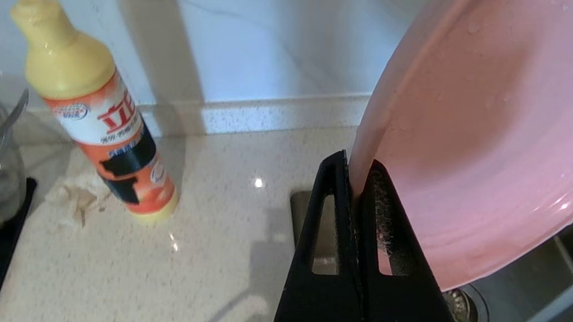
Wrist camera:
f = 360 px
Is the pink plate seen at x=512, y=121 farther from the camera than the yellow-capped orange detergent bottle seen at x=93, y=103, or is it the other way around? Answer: the yellow-capped orange detergent bottle
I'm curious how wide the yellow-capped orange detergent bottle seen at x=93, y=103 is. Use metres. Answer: about 0.060 m
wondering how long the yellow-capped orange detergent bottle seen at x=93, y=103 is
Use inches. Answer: about 8.8 in
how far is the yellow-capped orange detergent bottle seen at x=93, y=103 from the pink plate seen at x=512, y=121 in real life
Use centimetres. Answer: about 28.9 cm
